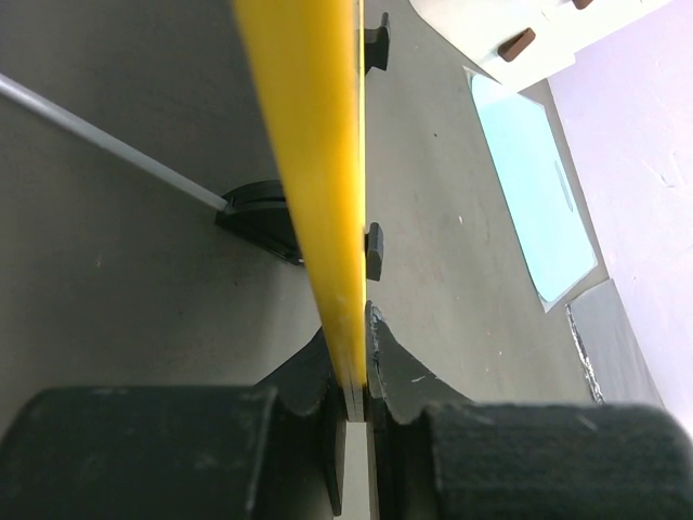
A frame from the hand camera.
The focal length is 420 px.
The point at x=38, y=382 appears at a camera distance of 11 centimeters.
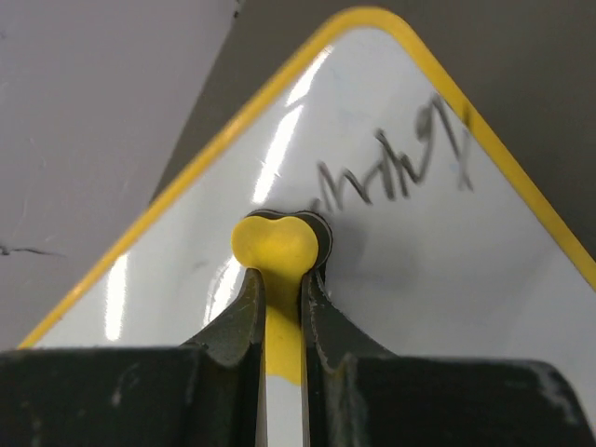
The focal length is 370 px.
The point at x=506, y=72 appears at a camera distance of 24 centimeters.
